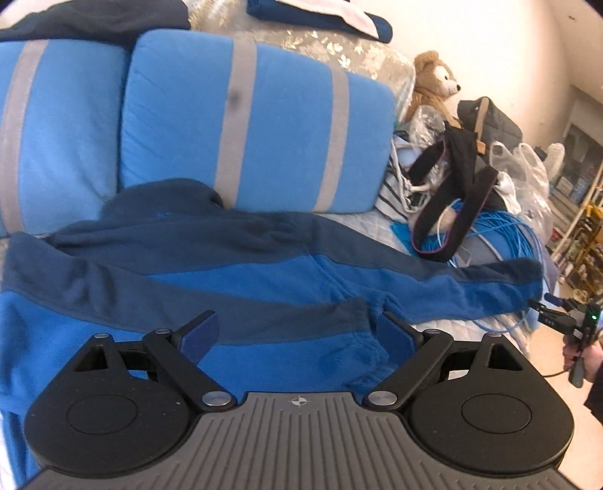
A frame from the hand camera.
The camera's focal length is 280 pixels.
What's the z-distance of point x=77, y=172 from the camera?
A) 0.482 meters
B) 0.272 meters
B
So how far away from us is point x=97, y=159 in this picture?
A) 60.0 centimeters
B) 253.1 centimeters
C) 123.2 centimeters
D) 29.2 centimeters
D
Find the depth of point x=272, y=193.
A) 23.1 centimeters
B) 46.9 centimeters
B
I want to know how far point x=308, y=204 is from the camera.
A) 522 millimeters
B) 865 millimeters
A
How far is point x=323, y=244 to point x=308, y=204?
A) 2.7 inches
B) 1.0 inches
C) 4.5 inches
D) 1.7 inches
C
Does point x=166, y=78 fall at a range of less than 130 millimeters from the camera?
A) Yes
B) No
B
